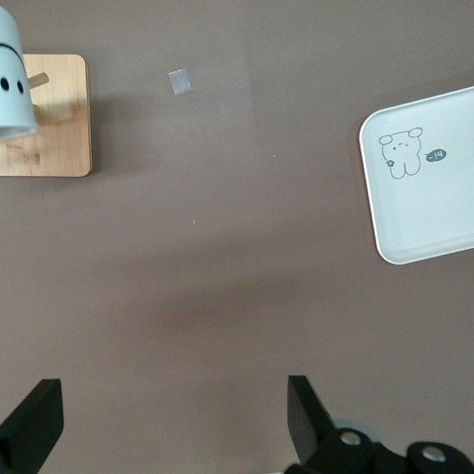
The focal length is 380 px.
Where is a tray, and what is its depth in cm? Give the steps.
Location: (438, 153)
Endpoints: (431, 98), (465, 249)
Span in the image = √((465 − 431)² + (249 − 98)²) = 155 px
Real span ≈ 21.7 cm
Depth = focal length × real span ÷ span in the image = 380 × 21.7 ÷ 155 = 53.2 cm
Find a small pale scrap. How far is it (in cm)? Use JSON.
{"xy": [180, 79], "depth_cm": 50.8}
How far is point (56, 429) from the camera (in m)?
0.143
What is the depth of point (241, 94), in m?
0.511
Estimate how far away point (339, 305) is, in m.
0.564
